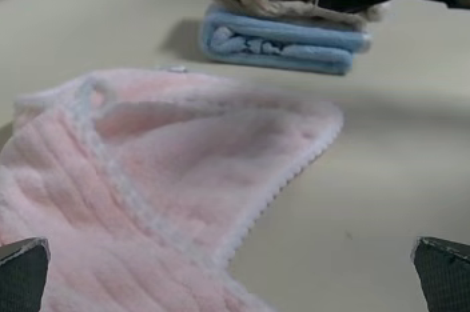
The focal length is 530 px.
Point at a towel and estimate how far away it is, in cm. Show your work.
Position in the image: (232, 38)
Opposite edges: (200, 31), (353, 57)
Size in pixels = √((353 - 200)² + (57 - 31)²) = 155 px
Real size ≈ 14.4 cm
Depth = focal length · real size / size in pixels = 530 · 14.4 / 155 = 49.2 cm
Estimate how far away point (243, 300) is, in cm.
22.7
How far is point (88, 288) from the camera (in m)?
0.228
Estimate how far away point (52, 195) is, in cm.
26.5
